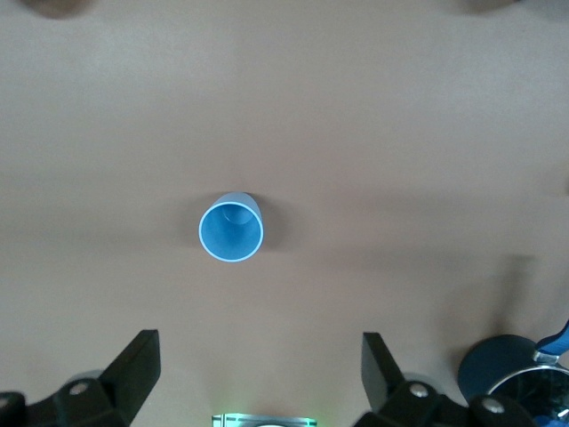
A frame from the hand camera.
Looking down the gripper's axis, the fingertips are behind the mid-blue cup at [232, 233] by 33.7 cm.
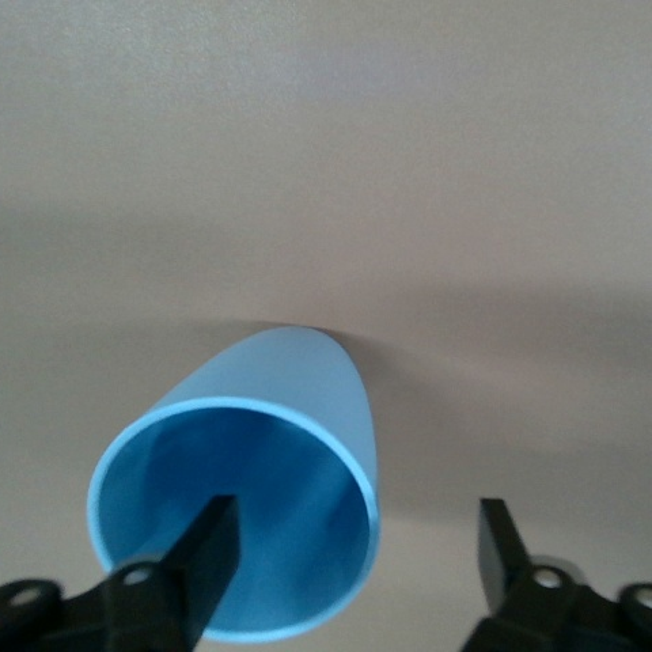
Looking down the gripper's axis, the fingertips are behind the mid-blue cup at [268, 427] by 7.8 cm.
